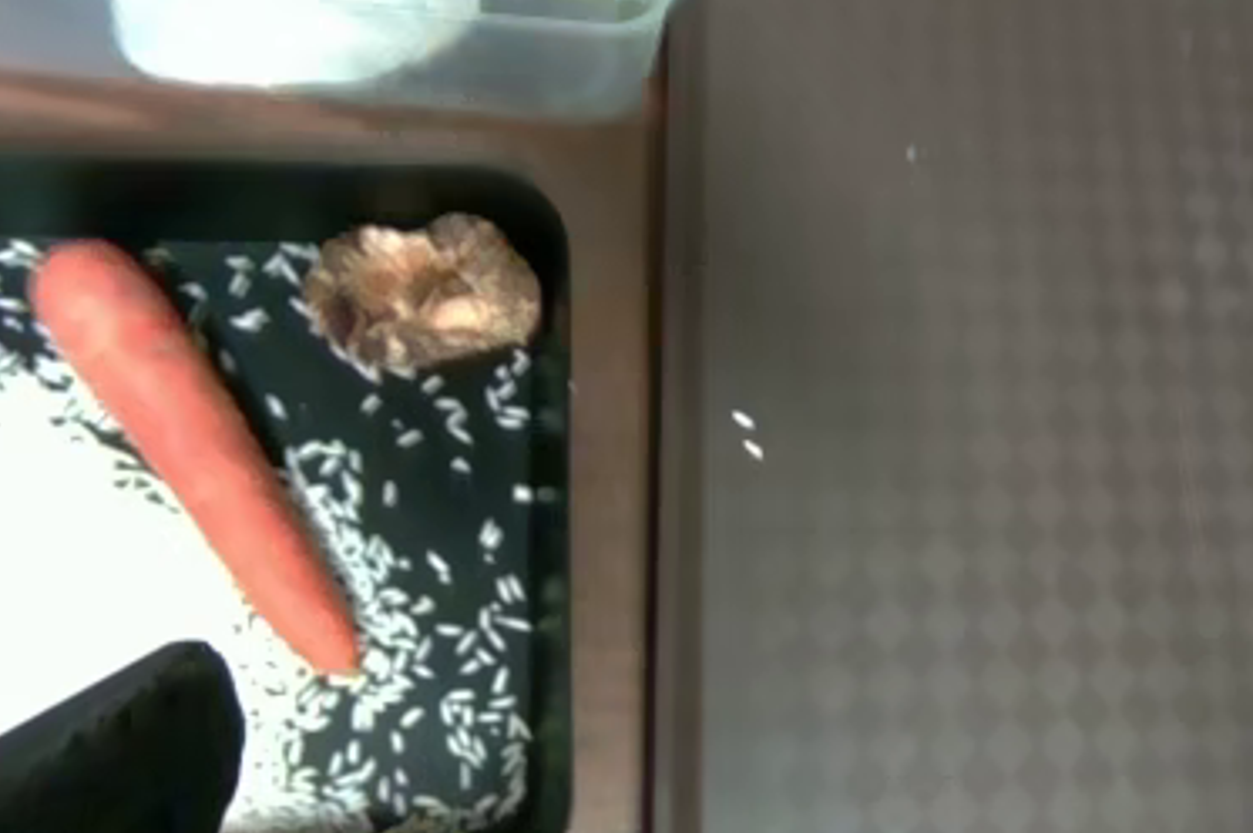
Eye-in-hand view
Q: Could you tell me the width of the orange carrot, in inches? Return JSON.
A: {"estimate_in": 0.9}
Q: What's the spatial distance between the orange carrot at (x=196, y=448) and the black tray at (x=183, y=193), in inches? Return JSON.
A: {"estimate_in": 2.9}
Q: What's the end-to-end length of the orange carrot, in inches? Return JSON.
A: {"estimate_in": 5.2}
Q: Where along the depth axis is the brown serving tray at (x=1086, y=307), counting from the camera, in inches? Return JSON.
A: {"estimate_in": 14.5}
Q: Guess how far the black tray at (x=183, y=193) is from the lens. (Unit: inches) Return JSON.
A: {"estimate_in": 11.8}
